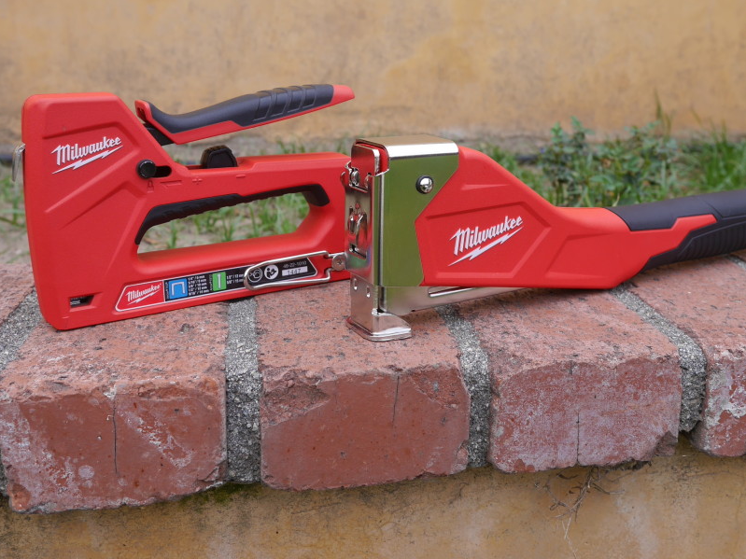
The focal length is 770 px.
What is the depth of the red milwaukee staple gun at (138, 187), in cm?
44.5
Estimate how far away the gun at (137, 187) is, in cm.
44.5
